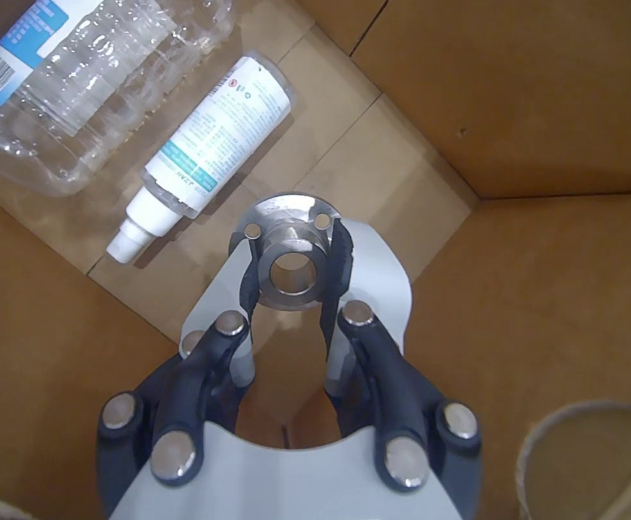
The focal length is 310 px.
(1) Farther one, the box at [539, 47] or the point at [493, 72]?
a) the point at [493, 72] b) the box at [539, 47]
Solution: a)
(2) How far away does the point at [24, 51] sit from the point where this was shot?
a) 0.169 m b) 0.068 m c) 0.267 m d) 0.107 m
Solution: d)
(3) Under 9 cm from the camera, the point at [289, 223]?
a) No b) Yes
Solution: a)
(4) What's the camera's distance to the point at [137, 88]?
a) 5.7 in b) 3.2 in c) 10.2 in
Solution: a)
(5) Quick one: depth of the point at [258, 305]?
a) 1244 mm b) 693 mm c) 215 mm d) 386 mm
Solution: c)
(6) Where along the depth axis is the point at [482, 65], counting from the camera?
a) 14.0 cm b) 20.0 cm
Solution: a)
